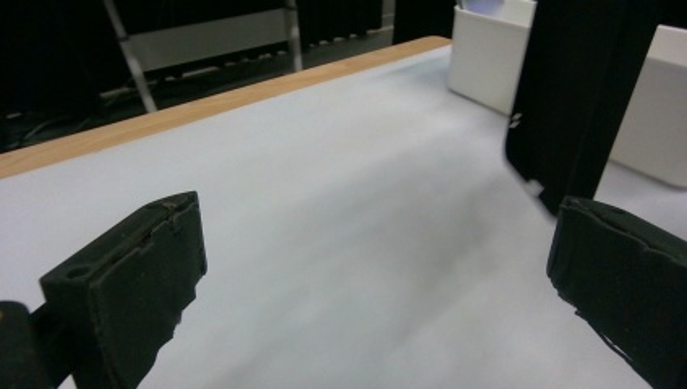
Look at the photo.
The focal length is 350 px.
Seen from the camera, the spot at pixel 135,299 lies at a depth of 64 mm.
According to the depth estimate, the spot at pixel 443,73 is 488 mm from the camera.
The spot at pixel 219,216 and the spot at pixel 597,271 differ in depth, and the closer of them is the spot at pixel 597,271.
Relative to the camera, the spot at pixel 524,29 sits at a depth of 333 mm.
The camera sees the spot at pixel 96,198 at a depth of 294 mm.
